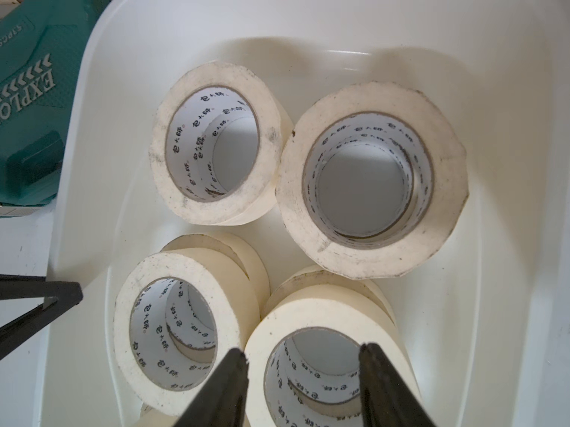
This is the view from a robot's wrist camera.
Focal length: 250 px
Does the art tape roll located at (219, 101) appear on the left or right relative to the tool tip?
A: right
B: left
B: left
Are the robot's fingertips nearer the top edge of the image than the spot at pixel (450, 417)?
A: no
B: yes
B: yes
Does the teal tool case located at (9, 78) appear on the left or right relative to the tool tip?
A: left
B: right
A: left
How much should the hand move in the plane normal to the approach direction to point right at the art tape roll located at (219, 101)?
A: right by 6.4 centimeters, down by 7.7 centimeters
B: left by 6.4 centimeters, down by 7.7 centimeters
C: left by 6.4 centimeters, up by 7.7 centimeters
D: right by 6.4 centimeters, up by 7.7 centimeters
C: left by 6.4 centimeters, up by 7.7 centimeters
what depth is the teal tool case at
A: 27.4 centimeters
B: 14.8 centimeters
A: 27.4 centimeters
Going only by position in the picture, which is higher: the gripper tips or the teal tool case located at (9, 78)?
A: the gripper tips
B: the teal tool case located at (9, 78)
B: the teal tool case located at (9, 78)
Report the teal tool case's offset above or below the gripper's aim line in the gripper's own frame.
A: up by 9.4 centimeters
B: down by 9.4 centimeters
A: up by 9.4 centimeters
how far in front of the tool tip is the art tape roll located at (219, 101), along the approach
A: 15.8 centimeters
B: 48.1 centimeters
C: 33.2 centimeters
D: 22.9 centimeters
A: 15.8 centimeters
